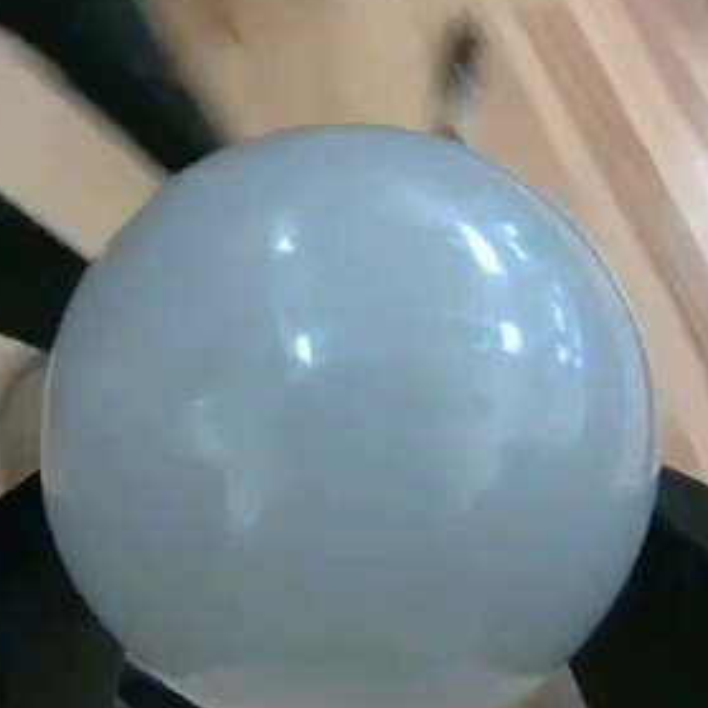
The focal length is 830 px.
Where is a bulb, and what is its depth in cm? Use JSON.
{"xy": [348, 440], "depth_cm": 7.1}
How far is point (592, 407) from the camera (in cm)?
7.6
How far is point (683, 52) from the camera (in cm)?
43.9
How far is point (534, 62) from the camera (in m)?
0.431
